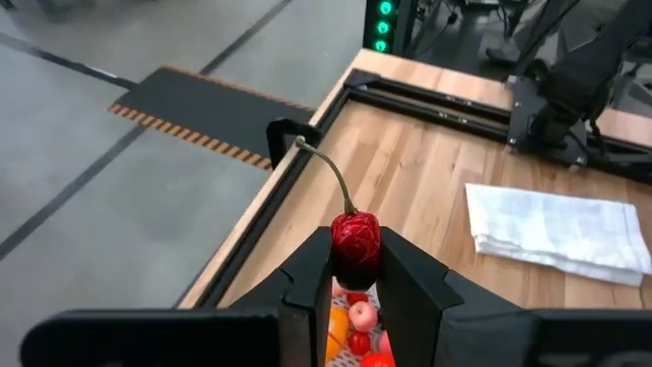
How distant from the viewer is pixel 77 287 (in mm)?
1345

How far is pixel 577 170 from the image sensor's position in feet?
1.81

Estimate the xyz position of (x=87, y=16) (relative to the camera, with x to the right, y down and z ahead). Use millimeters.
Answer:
(-2010, -1414, 2722)

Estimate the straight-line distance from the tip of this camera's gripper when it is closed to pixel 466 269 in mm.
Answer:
395

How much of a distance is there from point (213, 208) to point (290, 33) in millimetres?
1635

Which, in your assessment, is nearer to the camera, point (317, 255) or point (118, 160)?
point (317, 255)

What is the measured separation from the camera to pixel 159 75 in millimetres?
2221

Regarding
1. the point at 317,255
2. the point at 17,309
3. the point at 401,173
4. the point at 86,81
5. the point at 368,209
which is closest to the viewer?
the point at 317,255

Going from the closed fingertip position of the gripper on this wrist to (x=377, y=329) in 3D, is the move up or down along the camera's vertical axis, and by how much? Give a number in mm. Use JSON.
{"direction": "down", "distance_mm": 151}

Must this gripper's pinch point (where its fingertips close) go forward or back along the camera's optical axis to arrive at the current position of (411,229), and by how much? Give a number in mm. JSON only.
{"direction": "forward", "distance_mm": 377}

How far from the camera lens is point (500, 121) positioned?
2.012 ft

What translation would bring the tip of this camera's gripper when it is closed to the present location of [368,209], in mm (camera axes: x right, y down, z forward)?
(51, 16, 398)

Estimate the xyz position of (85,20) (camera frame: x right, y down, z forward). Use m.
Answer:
(-2.001, -1.362, 2.687)

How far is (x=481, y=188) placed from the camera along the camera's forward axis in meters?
0.52

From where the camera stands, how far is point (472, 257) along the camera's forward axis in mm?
459

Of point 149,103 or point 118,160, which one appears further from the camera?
point 149,103

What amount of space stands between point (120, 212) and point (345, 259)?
70.26 inches

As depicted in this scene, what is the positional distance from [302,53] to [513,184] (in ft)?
6.99

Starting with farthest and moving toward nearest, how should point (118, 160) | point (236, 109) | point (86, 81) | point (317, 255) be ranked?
point (86, 81)
point (236, 109)
point (118, 160)
point (317, 255)

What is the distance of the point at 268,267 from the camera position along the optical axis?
452 millimetres

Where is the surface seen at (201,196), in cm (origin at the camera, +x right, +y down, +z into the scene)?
(-62.5, 4.8, 162.2)

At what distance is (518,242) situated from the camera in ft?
1.50

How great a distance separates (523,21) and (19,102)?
342.5 cm

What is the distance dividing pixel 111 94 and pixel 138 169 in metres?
0.75

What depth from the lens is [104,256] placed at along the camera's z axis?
143.0 cm

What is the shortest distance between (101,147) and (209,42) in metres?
1.15

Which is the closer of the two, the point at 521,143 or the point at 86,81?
the point at 521,143
